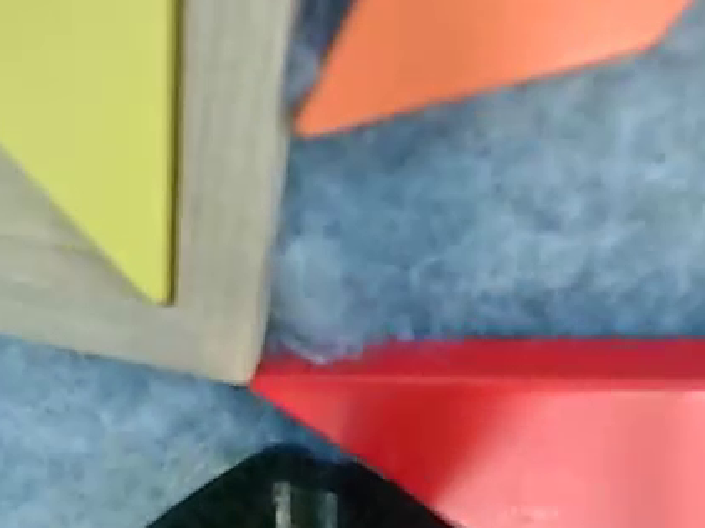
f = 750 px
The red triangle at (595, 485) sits 0.095 metres from the camera.
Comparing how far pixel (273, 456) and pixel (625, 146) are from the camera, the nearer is pixel (625, 146).
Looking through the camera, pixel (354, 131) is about 0.088 metres away.
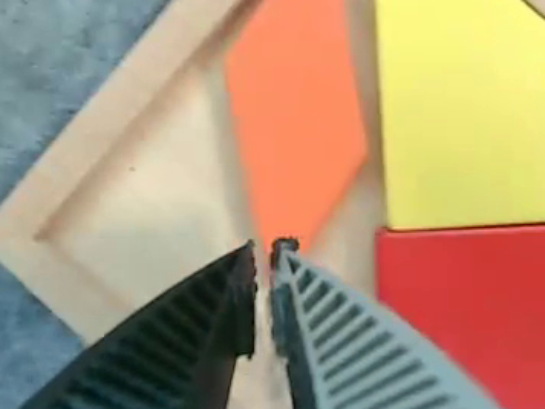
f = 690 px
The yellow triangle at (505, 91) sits 0.134 metres from the camera.
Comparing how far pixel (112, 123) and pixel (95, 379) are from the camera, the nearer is pixel (95, 379).
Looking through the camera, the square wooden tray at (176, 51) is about 0.141 metres away.
